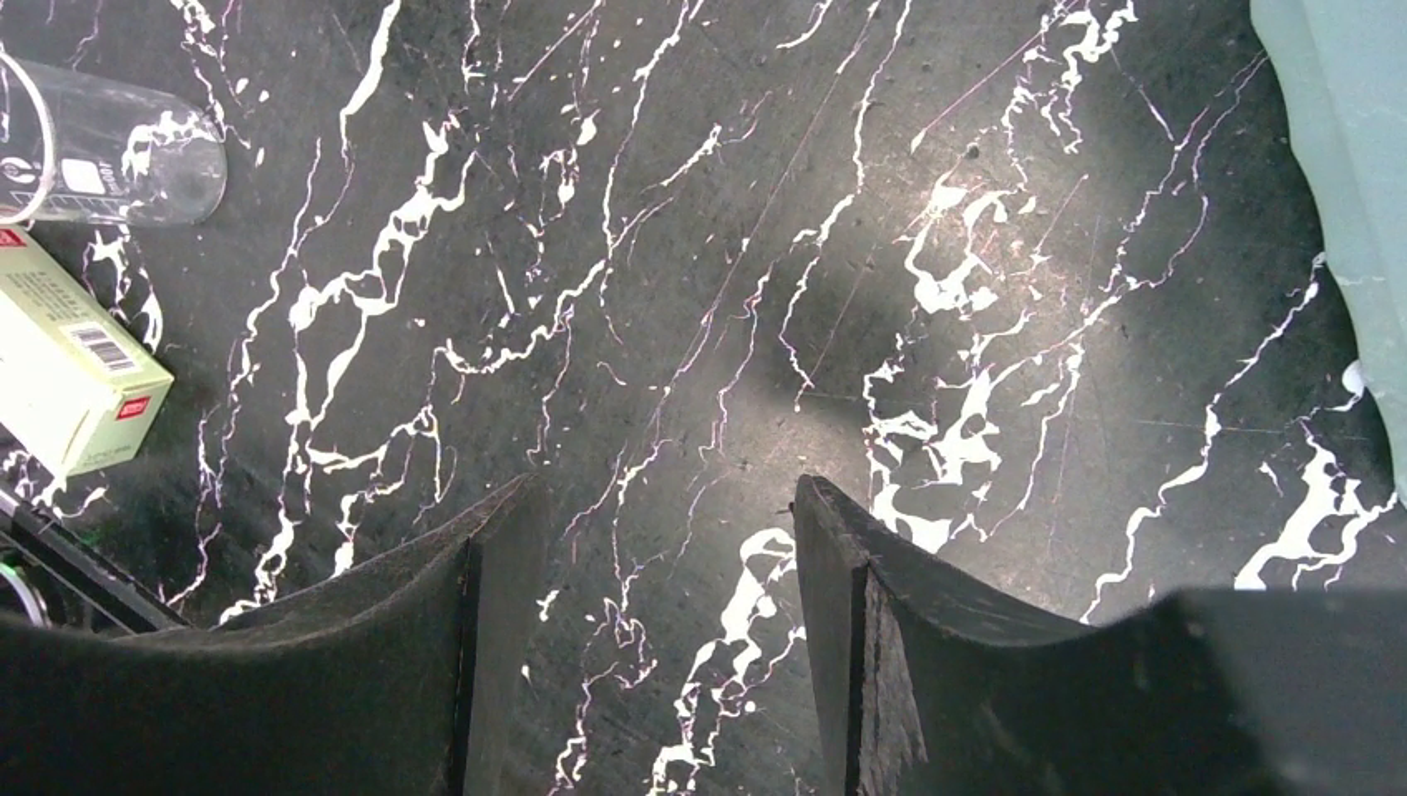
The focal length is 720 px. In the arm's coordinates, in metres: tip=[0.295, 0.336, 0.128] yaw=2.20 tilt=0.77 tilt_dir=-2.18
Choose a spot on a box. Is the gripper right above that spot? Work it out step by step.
Box: at (85, 385)
Where the gripper would land: (776, 408)
Offset right in the picture ≈ -0.291 m
Offset up in the picture ≈ 0.004 m
Picture right, in the arm's axes = (cos(yaw), sin(yaw)) = (cos(2.20), sin(2.20)) = (-0.589, 0.808)
Picture up, in the arm's axes = (-sin(yaw), cos(yaw)) = (-0.808, -0.589)
Move = offset right × picture right + offset up × picture up = -0.291 × (-0.589, 0.808) + 0.004 × (-0.808, -0.589) = (0.168, -0.237) m
Goal = tip + move = (0.295, 0.336) + (0.168, -0.237) = (0.463, 0.099) m
Length of the move = √(0.168² + (-0.237)²) = 0.291 m
Lined up (within 0.02 m)? 0.291 ≥ 0.02, so no
